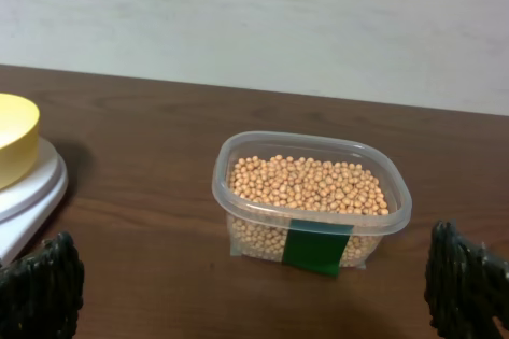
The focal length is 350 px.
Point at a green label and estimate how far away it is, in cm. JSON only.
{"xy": [312, 252], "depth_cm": 28.0}
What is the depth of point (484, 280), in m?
0.070
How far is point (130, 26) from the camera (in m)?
0.570
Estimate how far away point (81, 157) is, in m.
0.409
